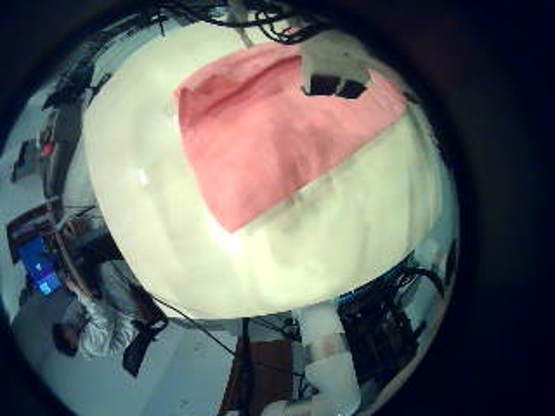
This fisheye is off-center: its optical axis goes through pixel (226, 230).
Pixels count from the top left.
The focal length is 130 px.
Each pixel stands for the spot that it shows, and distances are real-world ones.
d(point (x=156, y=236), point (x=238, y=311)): 9.4in.
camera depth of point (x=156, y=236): 9.3in.
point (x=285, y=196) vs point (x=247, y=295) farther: Point (x=247, y=295).
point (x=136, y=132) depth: 6.6in.
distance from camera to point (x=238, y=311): 10.5in.
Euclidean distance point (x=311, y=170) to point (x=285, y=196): 1.7in.
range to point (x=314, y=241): 7.0in.
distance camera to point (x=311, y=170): 4.6in.
